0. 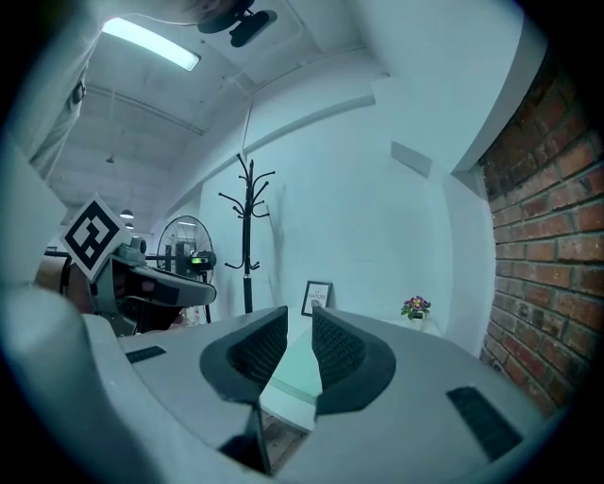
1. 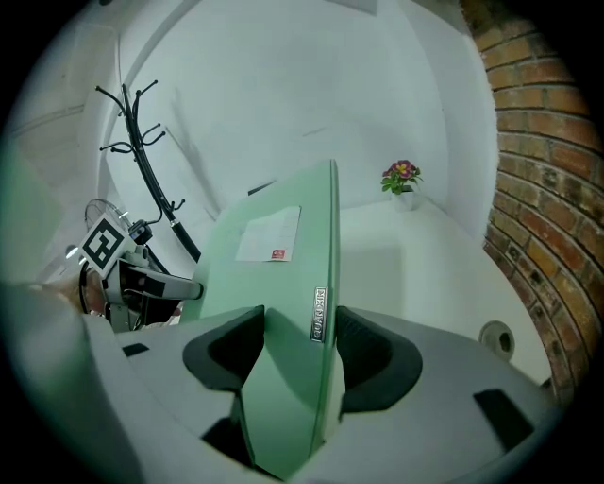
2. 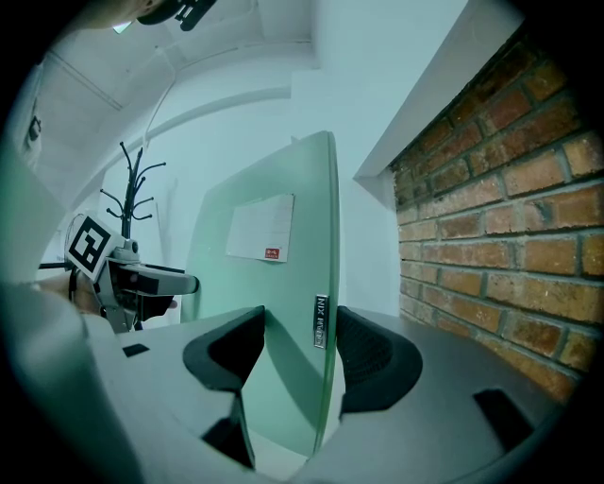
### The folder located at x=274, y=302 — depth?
10 cm

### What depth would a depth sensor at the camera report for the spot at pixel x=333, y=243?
9 cm

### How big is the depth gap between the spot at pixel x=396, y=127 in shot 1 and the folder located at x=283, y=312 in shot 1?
24 cm

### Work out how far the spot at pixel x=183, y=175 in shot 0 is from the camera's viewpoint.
239 cm

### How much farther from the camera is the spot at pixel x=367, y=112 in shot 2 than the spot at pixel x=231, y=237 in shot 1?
11 cm

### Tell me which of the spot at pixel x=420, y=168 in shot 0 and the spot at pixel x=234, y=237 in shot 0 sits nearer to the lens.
the spot at pixel x=420, y=168 in shot 0

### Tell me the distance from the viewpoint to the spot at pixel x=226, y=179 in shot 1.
59 cm

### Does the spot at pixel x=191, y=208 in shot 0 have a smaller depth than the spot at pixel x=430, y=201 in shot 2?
no

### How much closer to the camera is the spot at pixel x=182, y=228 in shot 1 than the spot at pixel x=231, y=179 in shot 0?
88 cm

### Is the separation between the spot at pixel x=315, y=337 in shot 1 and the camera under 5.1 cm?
no

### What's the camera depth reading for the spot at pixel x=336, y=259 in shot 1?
11 cm

